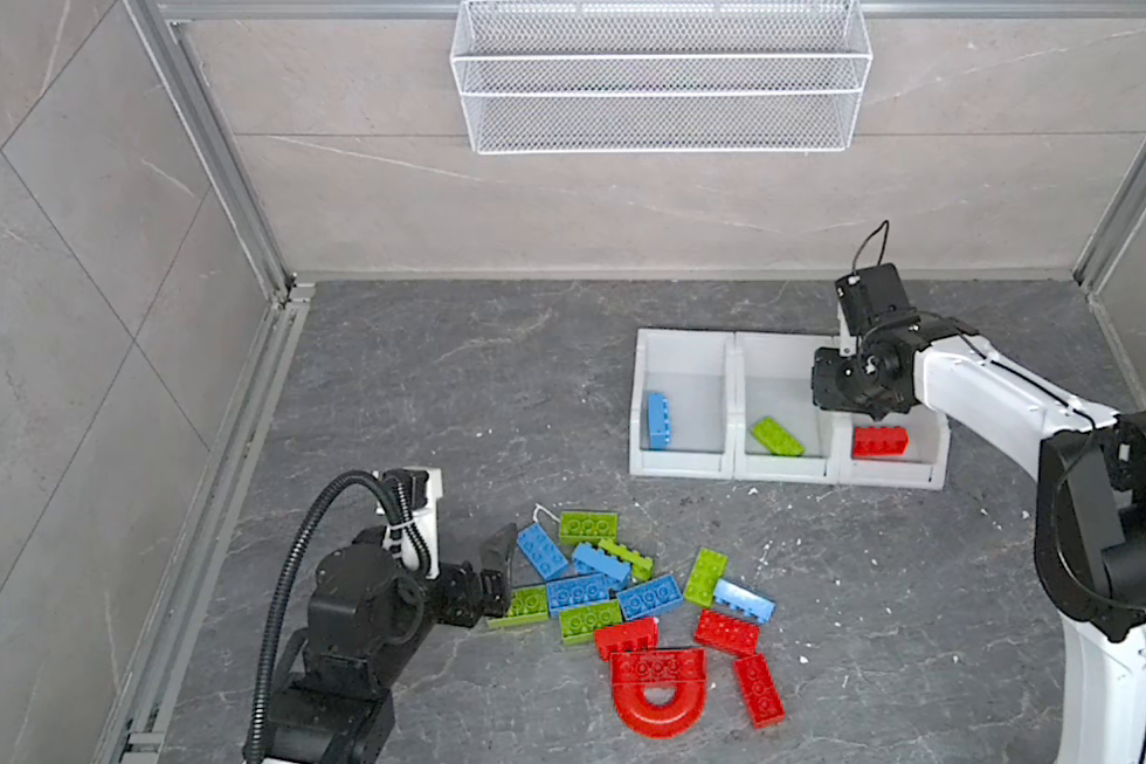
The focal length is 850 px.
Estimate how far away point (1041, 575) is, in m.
0.603
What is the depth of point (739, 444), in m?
0.983
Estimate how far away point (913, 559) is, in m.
0.957
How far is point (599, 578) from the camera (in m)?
0.926
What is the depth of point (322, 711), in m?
0.593
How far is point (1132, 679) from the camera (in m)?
0.588
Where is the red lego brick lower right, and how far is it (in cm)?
(765, 701), 83.9 cm
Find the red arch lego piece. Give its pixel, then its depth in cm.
(658, 693), 86.5 cm
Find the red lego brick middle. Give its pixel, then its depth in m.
(738, 637), 0.878 m
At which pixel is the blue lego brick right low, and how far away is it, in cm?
(760, 608), 88.7 cm
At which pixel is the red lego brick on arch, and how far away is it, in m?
(639, 634), 0.877 m
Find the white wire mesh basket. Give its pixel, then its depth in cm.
(682, 84), 95.8 cm
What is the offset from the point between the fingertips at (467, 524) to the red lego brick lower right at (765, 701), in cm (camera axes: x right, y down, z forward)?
29.1, 17.6, 1.3
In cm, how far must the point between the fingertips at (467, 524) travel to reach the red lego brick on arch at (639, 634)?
21.3
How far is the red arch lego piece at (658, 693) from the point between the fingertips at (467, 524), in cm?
26.1
